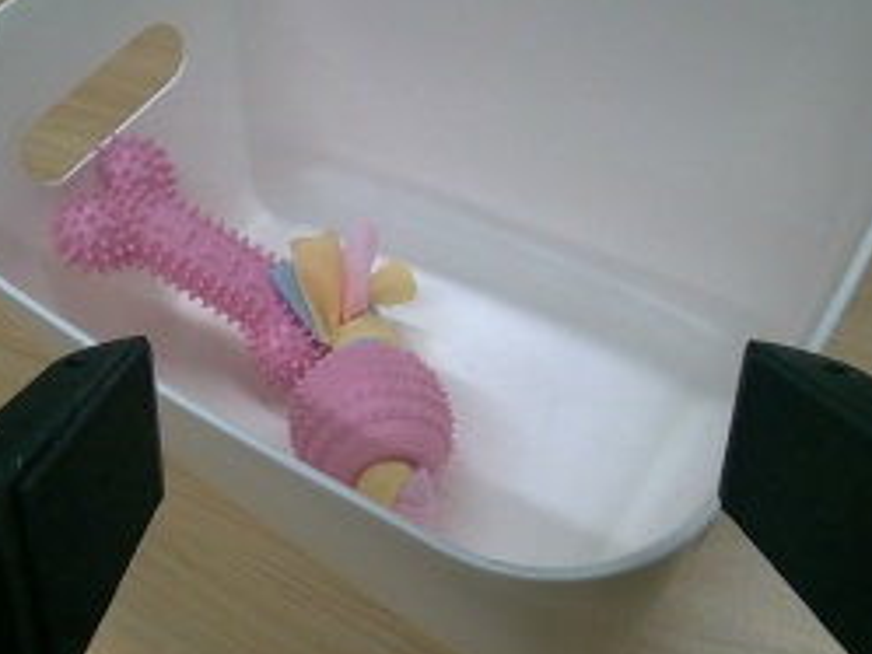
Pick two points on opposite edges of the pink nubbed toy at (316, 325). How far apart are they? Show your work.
Actual span ~ 17.0 cm
Edges: (103, 145), (450, 439)
Span in pixels = sqrt((450 - 103)**2 + (439 - 145)**2) = 455 px
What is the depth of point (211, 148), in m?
0.339
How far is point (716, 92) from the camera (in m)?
0.233
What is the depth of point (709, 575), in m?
0.253
